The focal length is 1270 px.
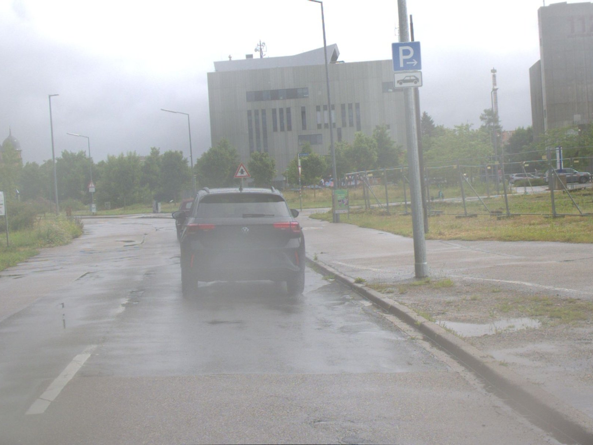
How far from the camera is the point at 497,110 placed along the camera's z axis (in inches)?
720

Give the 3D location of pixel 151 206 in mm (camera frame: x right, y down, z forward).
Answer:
(-1948, -210, 17082)

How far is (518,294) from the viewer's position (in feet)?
49.7

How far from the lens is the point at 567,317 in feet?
42.7

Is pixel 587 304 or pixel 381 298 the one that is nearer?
pixel 587 304

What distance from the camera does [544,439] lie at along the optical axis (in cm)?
760

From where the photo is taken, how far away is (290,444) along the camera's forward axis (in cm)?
749

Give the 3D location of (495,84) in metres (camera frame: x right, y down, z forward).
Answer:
(2.86, -1.97, 18.27)

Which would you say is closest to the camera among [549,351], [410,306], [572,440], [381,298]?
[572,440]

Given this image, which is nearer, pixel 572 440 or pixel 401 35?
pixel 572 440

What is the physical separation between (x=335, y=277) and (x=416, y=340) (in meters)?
8.79

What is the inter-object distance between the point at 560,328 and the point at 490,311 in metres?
1.99

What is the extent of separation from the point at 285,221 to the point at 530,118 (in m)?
3.93

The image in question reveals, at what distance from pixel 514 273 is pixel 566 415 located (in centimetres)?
1023

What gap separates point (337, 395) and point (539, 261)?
10.6 metres

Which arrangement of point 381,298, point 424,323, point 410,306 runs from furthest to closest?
point 381,298 → point 410,306 → point 424,323

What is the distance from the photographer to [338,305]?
678 inches

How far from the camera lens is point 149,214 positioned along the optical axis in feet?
56.0

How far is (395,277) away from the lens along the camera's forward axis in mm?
18192

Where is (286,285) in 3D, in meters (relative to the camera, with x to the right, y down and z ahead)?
(-0.13, 0.85, 17.25)

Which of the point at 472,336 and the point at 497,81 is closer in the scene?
the point at 472,336

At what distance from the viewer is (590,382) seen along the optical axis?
9.05m

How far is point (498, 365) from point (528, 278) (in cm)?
697
